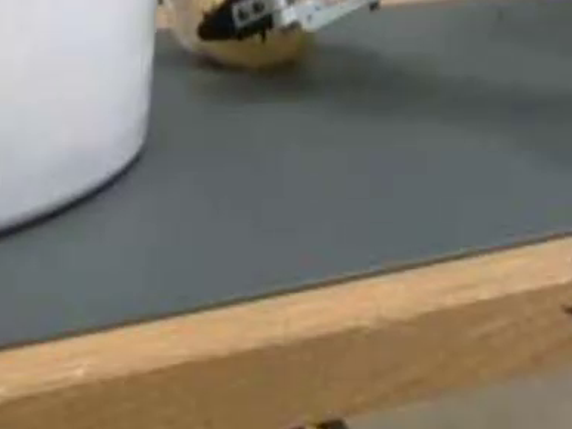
sensor-to-point at x=188, y=79 distance: 43 cm.
spatial distance the point at x=101, y=188 to the point at x=42, y=209: 4 cm.
camera range to the point at x=101, y=188: 30 cm.
depth at the point at x=322, y=213: 27 cm.
distance from camera to the point at x=383, y=269: 24 cm.
